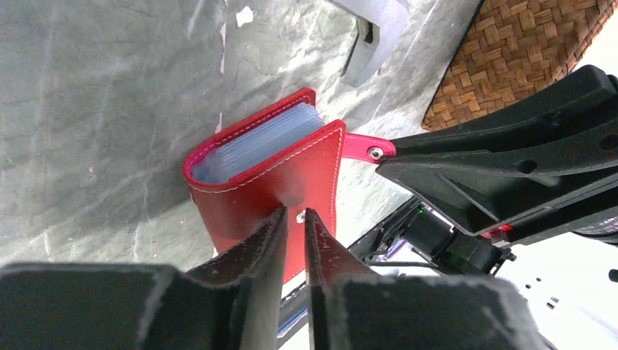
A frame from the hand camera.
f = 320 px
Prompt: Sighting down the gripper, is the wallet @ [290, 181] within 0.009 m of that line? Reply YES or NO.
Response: NO

